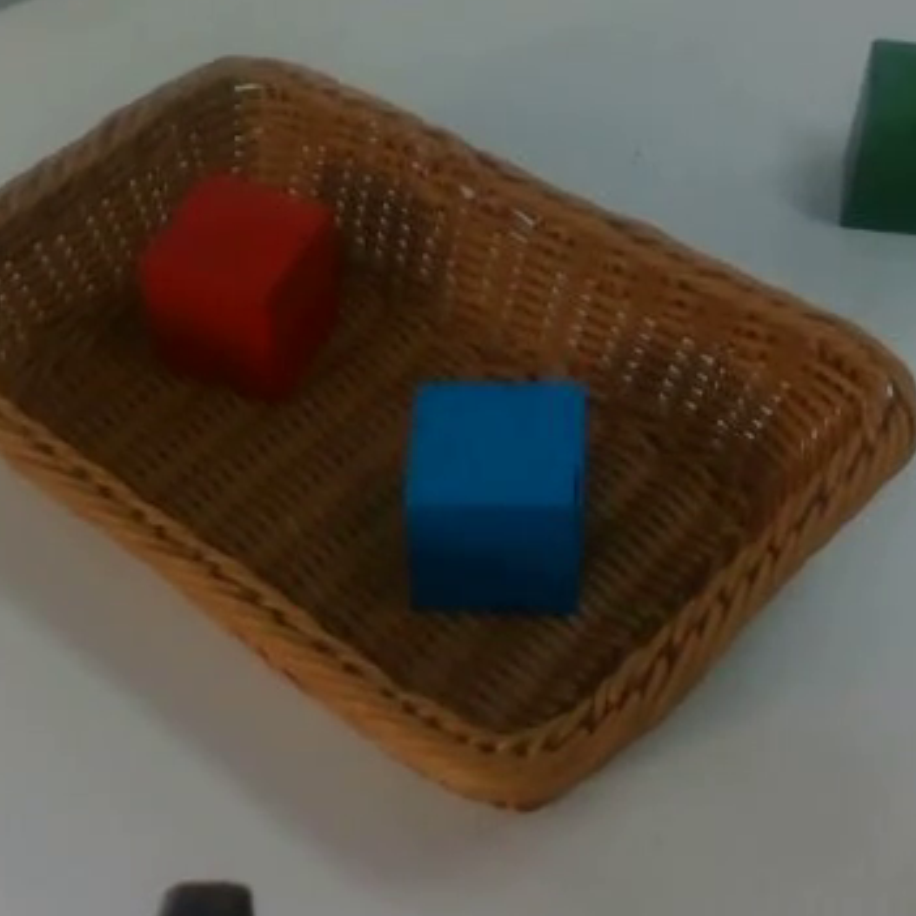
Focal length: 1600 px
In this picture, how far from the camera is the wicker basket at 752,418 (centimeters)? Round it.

50 centimeters from the camera.

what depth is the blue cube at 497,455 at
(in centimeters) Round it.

46 centimeters from the camera.

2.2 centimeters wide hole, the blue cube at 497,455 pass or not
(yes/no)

No.

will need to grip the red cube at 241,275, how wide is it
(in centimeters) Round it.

About 7 centimeters, judging by the image.

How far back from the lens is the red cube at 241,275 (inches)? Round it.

Close to 21 inches.

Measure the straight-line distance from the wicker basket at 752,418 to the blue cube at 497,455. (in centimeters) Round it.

Looks like 10 centimeters.

